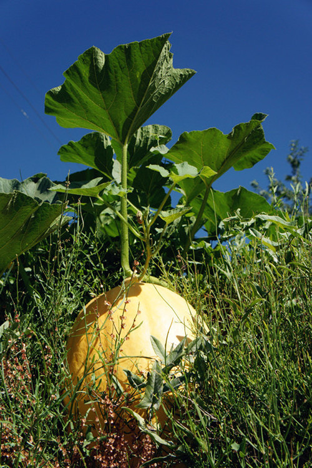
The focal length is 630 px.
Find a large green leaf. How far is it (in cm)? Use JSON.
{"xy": [117, 87], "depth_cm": 151.6}
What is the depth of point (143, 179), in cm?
172.4
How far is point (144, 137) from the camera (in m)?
1.783
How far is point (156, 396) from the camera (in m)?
1.160
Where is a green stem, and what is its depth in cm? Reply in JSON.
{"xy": [124, 215], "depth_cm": 151.8}
